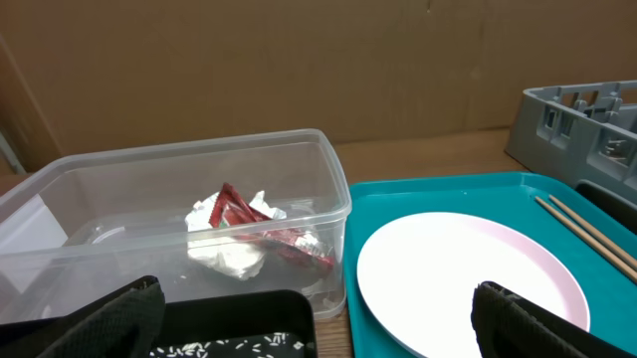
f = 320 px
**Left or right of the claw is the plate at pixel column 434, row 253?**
right

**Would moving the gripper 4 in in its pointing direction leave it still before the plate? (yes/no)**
yes

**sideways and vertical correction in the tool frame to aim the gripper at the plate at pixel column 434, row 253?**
4.7 in to the right / 5.7 in down

